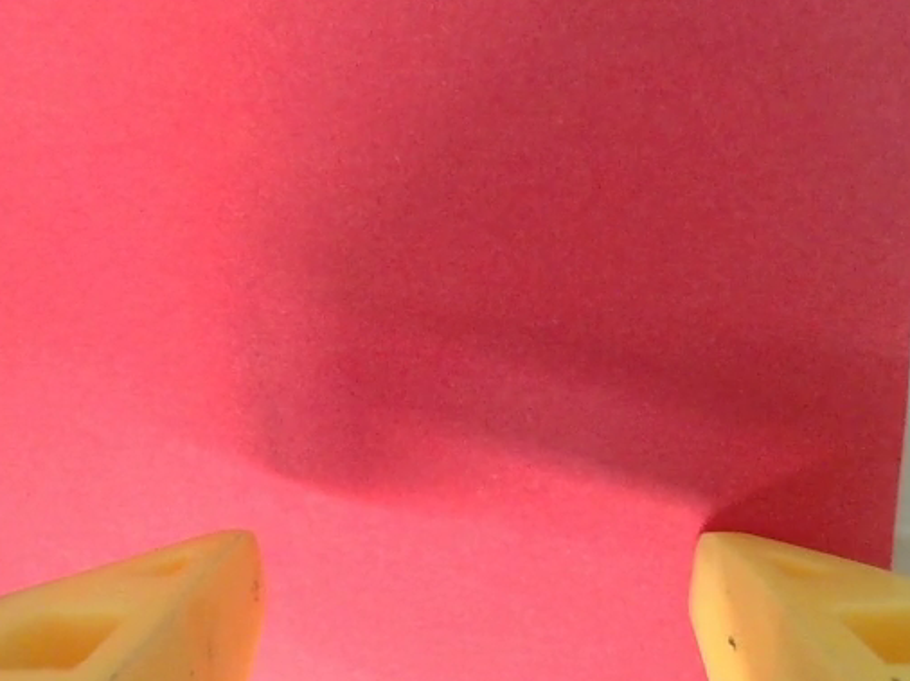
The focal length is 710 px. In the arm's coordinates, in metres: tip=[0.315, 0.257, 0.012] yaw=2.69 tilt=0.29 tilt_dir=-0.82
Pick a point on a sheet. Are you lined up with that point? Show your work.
Sheet: pixel (443, 128)
Spot straight below the gripper: (490, 541)
Offset right in the image ≈ -0.005 m
Offset up in the image ≈ 0.056 m
Image right, in the arm's axes = (cos(yaw), sin(yaw)) = (cos(2.69), sin(2.69)) = (-0.900, 0.436)
Image up, in the arm's axes = (-sin(yaw), cos(yaw)) = (-0.436, -0.900)
Move = offset right × image right + offset up × image up = -0.005 × (-0.900, 0.436) + 0.056 × (-0.436, -0.900) = (-0.020, -0.053) m
New position = tip + move = (0.315, 0.257) + (-0.020, -0.053) = (0.295, 0.204) m
Length of the move = √((-0.020)² + (-0.053)²) = 0.057 m
Lined up (within 0.02 m)? 0.057 ≥ 0.02, so no
